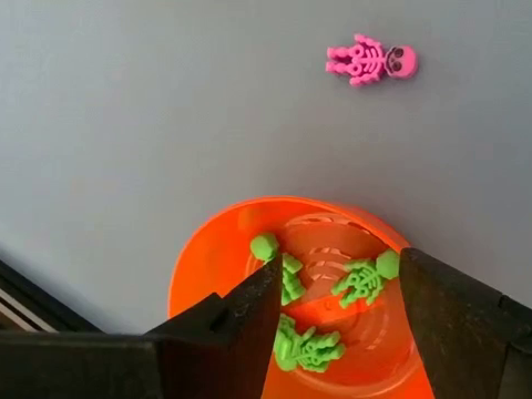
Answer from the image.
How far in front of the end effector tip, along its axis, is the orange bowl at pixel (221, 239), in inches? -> About 2.0 inches, forward only.
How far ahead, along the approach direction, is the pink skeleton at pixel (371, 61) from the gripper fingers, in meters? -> Roughly 0.051 meters ahead of the tips.
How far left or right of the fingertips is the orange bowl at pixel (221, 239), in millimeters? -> Best guess: 47 millimeters to the left.
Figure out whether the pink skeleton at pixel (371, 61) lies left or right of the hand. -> right
